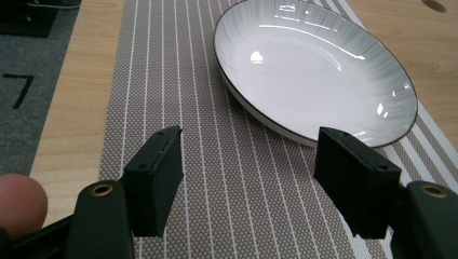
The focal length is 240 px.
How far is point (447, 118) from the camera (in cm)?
24.5
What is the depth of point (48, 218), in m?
0.123
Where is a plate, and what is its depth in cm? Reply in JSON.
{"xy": [312, 73], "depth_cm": 23.5}
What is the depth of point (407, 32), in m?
0.336
